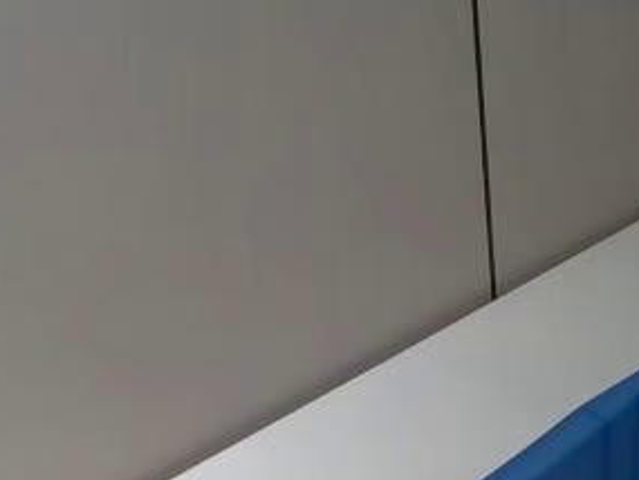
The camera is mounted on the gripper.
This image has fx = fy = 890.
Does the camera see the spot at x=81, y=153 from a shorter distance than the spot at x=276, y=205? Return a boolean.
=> True
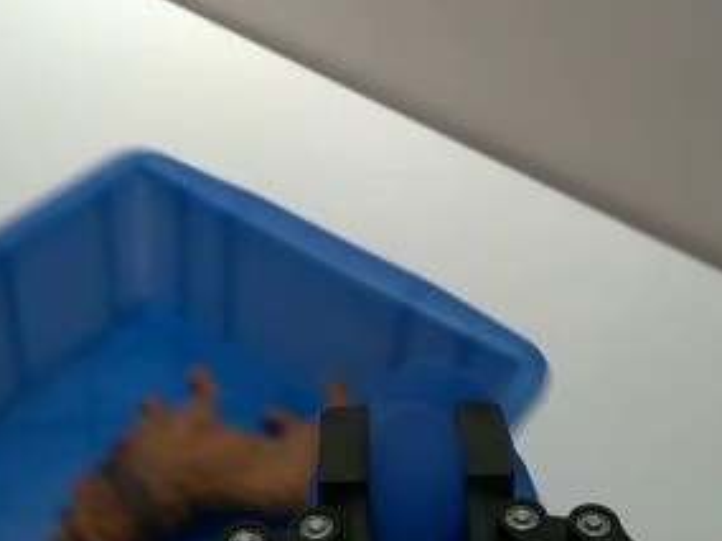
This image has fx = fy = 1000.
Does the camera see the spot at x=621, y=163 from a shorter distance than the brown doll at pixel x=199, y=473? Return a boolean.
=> False
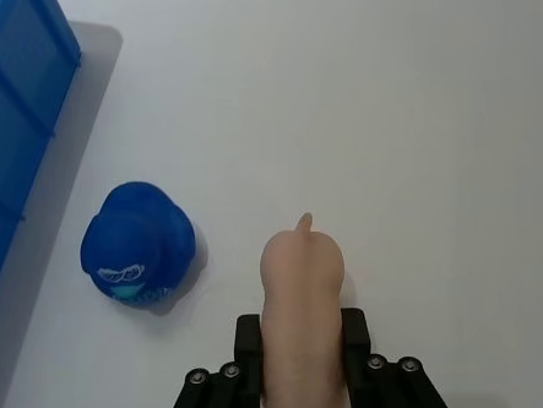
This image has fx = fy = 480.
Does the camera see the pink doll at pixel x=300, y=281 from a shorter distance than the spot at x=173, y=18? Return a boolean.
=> True
